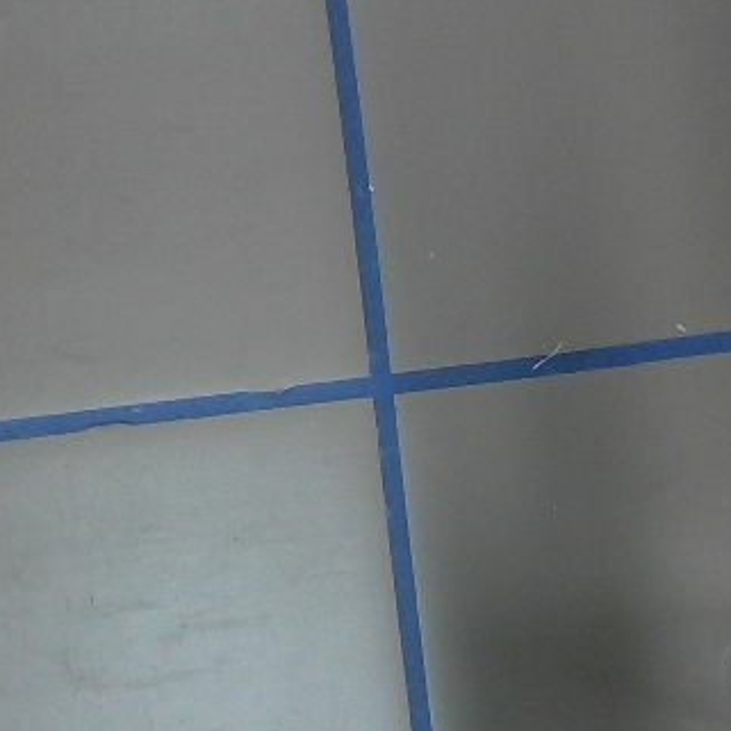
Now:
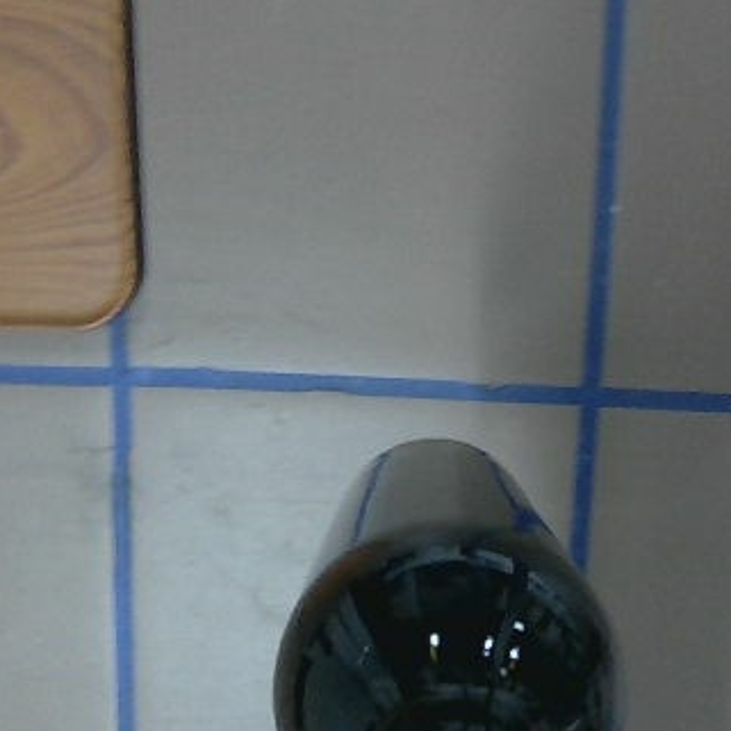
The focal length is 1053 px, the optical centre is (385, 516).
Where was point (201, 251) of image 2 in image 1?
out of view
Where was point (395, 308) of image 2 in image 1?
[163, 327]
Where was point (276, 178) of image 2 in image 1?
[19, 215]
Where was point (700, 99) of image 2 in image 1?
[432, 69]
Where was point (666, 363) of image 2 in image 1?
[453, 337]
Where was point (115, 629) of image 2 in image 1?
out of view
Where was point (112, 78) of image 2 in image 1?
out of view
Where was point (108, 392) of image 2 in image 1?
out of view
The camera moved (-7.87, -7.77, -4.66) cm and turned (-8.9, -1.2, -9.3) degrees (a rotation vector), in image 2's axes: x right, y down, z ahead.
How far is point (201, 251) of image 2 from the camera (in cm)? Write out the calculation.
In image 1: out of view, so can't triangulate
Depth by eye ≈ 53.1 cm
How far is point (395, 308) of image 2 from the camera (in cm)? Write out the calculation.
In image 1: (163, 327)
Lens distortion: small
With the camera's turn undone = (163, 327) rotated by (8.9, 1.2, 9.3) degrees = (225, 120)
Shift in y = 120 - 308 = -188 px
Pixels from centre = 120 - 516 = -396 px
Depth = (focal length × move down - pixels from centre × move ahead) / shift = (1053 × (-7.77) - (-396) × (-4.66)) / (-188) = (-8181.81 - 1845.36) / (-188) = -10027.17 / (-188) = 53.3 cm
